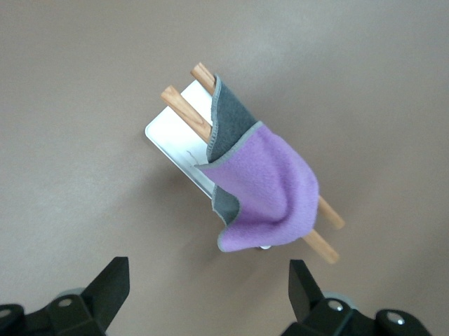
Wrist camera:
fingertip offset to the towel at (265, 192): Right: 4.7 cm / up: 3.4 cm / forward: 9.6 cm.
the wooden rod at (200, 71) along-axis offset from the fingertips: 11.3 cm.
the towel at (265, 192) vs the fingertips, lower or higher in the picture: Higher.
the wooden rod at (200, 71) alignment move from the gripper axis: Left: 1.6 cm / up: 15.0 cm.
